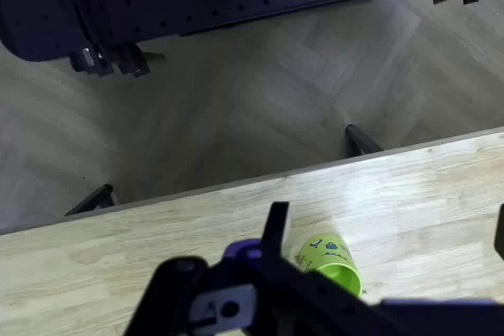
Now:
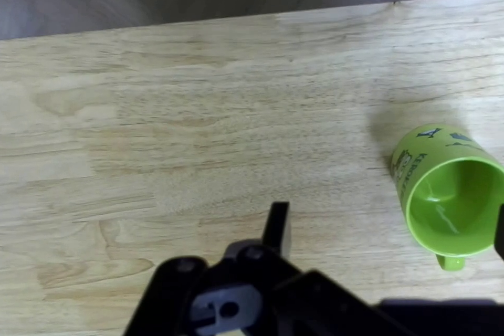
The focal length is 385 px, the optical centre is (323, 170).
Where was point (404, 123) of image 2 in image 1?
[303, 236]
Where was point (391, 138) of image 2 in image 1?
[297, 245]
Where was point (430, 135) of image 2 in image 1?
[316, 245]
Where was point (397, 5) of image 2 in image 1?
[288, 178]
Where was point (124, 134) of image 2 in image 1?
[130, 268]
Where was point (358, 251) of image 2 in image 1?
hidden
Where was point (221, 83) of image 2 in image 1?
[191, 230]
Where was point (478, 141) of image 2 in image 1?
[346, 240]
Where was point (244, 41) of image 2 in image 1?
[203, 206]
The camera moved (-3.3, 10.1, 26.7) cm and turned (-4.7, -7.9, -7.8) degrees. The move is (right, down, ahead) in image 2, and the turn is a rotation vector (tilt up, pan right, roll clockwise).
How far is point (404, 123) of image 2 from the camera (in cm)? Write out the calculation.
Match in image 1: (303, 236)
Lens distortion: small
With the camera's turn undone = (303, 236) rotated by (4.7, 7.9, 7.8) degrees = (349, 204)
Parallax in y = 204 - 123 = 81 px
Pixels from centre = 204 - 170 = 34 px
Depth = (focal length · move down - pixels from centre · move ahead) / parallax = (385 · 10.1 - 34 · 26.7) / 81 = (3888.5 - 907.8) / 81 = 2980.7 / 81 = 36.8 cm
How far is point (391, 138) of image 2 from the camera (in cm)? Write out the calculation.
Match in image 1: (297, 245)
Lens distortion: small
With the camera's turn undone = (297, 245) rotated by (4.7, 7.9, 7.8) degrees = (342, 212)
Parallax in y = 212 - 138 = 74 px
Pixels from centre = 212 - 170 = 42 px
Depth = (focal length · move down - pixels from centre · move ahead) / parallax = (385 · 10.1 - 42 · 26.7) / 74 = (3888.5 - 1121.4) / 74 = 2767.1 / 74 = 37.4 cm
